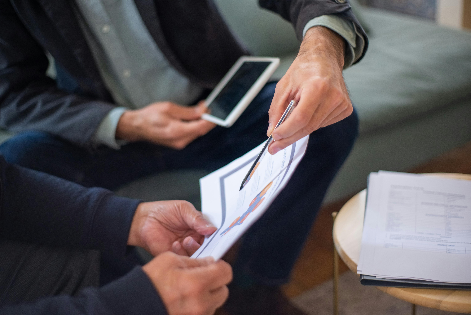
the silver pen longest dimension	136 millimetres.
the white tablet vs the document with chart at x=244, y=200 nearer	The document with chart.
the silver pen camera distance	621 millimetres.
